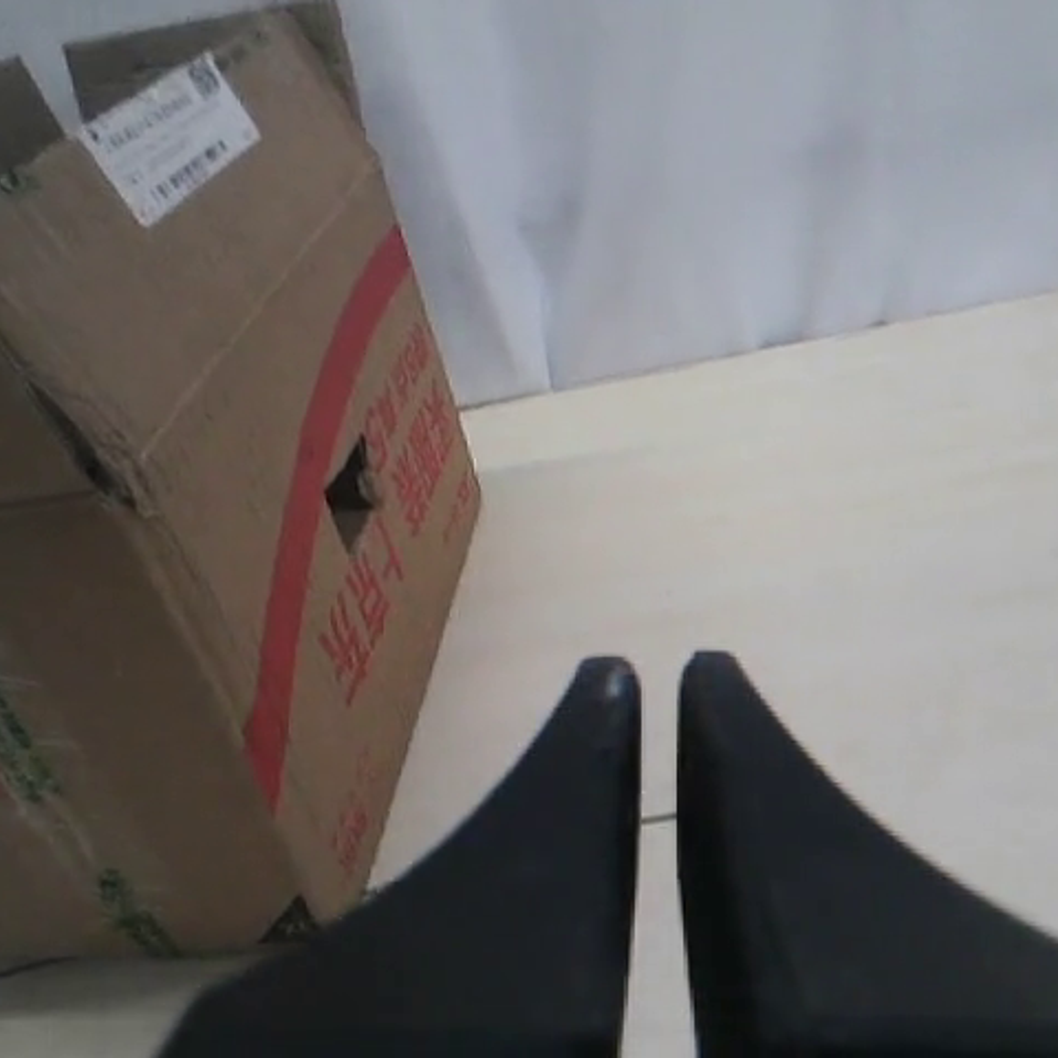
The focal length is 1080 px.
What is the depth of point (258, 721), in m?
0.320
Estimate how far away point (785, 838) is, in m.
0.078
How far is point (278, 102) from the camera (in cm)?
40.6
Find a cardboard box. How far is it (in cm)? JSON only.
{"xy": [199, 483], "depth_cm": 30.1}
